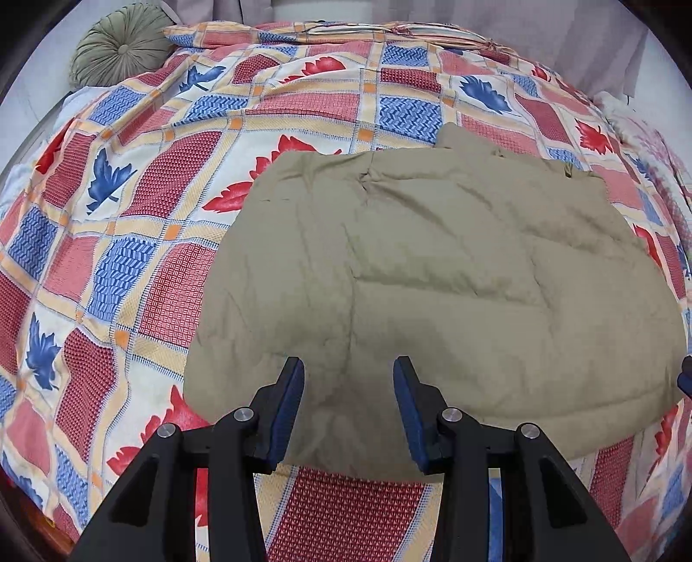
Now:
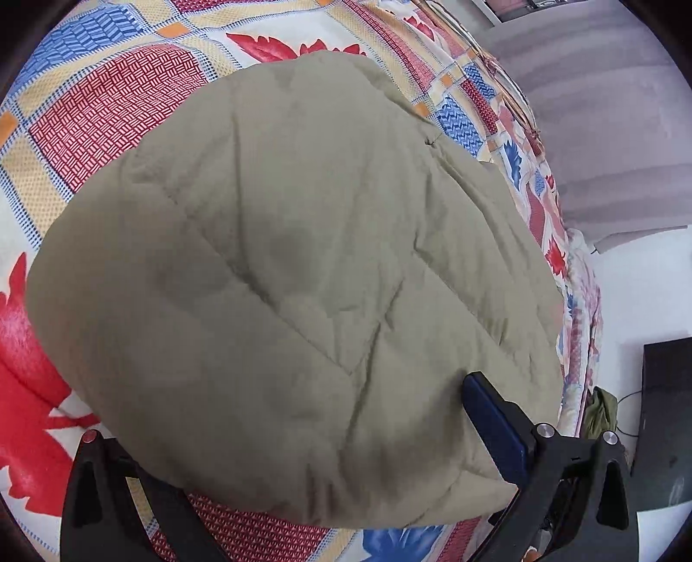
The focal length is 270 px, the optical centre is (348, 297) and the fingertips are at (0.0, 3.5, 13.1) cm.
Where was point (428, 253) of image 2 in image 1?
[366, 275]
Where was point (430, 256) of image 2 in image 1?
[368, 276]
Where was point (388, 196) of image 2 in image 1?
[320, 265]
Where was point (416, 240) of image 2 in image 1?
[353, 274]
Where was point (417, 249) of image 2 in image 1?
[357, 277]
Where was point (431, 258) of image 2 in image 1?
[370, 277]
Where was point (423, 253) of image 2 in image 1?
[363, 277]
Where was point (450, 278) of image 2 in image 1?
[392, 279]
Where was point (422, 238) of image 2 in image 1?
[358, 269]
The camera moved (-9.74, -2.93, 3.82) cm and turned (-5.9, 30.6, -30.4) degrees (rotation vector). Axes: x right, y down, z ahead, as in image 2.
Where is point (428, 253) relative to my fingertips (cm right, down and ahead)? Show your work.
Match in image 1: (366, 275)
Lens distortion: small
With the camera's turn undone = (366, 275) rotated by (5.9, -30.6, 30.4) degrees = (237, 216)
Shift in x = 237 − 428 = -191 px
Pixels from centre = 237 − 348 = -111 px
Depth = (focal length × move right − pixels from centre × move ahead) / shift = (270 × (-9.74) − (-111) × 3.82) / (-191) = (-2629.8 − (-424.02)) / (-191) = -2205.78 / (-191) = 11.5 cm
Right of the camera ≈ 3.6 cm
Down from the camera ≈ -2.0 cm
Offset = (right, down, depth) − fingertips = (3.6, -2.0, 11.5) − (0.0, 3.5, 13.1) = (3.6, -5.5, -1.6) cm
Between the fingers? no
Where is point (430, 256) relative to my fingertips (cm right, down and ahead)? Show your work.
Match in image 1: (368, 276)
Lens distortion: small
With the camera's turn undone = (368, 276) rotated by (5.9, -30.6, 30.4) degrees = (239, 219)
Shift in x = 239 − 430 = -191 px
Pixels from centre = 239 − 348 = -109 px
Depth = (focal length × move right − pixels from centre × move ahead) / shift = (270 × (-9.74) − (-109) × 3.82) / (-191) = (-2629.8 − (-416.38)) / (-191) = -2213.42 / (-191) = 11.6 cm
Right of the camera ≈ 3.7 cm
Down from the camera ≈ -1.8 cm
Offset = (right, down, depth) − fingertips = (3.7, -1.8, 11.6) − (0.0, 3.5, 13.1) = (3.7, -5.3, -1.5) cm
Between the fingers? no
